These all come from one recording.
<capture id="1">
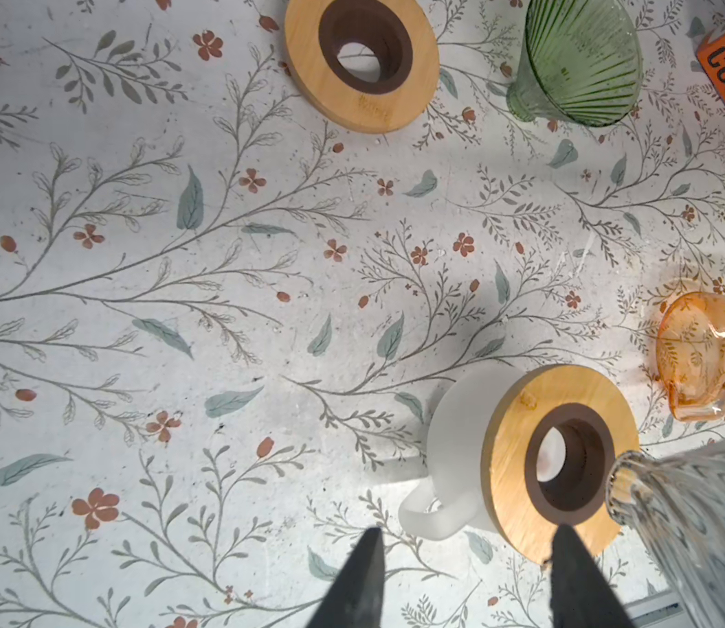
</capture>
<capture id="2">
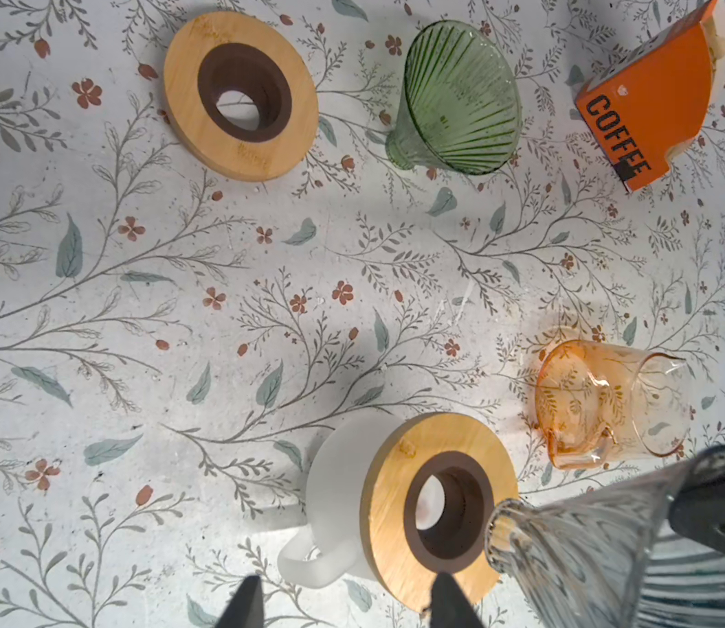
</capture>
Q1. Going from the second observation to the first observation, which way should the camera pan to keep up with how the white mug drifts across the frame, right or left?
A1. right

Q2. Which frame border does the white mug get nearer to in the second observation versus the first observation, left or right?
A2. left

